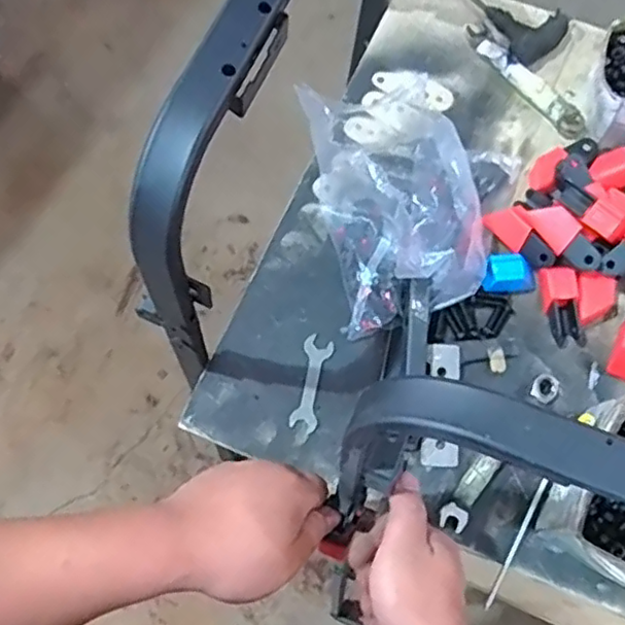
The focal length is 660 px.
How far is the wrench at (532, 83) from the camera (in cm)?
75.6
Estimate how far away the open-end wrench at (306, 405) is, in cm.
65.0
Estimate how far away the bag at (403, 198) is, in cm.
67.0
